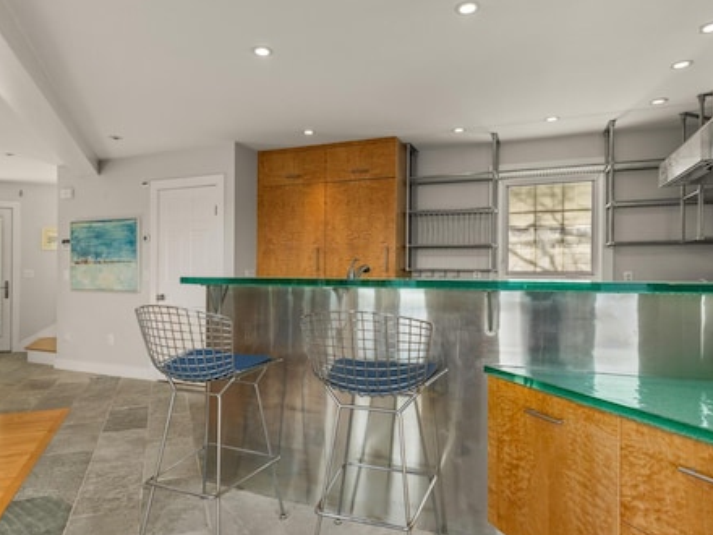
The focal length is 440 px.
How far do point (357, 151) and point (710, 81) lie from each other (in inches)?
114

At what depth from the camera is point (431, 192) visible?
5.11 metres

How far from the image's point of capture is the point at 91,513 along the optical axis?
2152 millimetres

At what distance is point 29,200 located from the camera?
6.62 metres

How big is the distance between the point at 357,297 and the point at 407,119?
96.4 inches

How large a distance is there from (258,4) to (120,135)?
9.26 feet

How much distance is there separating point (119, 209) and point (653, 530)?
5.60 meters

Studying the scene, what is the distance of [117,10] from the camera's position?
2332 millimetres

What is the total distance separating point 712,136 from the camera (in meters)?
2.77

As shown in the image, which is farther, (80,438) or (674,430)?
(80,438)

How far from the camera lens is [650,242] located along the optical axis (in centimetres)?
429

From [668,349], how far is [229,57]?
285cm

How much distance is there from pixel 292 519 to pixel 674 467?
5.43 feet

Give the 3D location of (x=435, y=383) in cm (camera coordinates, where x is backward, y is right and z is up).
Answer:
(-207, 36, -54)

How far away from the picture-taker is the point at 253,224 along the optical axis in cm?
504

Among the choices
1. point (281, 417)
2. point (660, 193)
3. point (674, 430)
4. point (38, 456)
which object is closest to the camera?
point (674, 430)

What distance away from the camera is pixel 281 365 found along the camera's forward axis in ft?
7.83

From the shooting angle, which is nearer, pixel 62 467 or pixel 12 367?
pixel 62 467

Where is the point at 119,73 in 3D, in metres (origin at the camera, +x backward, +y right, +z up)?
(-3.08, -1.69, 1.37)

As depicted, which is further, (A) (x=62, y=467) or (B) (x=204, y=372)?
(A) (x=62, y=467)

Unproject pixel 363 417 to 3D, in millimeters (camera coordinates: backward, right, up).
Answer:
(-2213, 29, -751)

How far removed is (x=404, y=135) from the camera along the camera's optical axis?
4591 millimetres

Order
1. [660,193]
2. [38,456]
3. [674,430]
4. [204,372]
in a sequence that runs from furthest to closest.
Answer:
[660,193], [38,456], [204,372], [674,430]
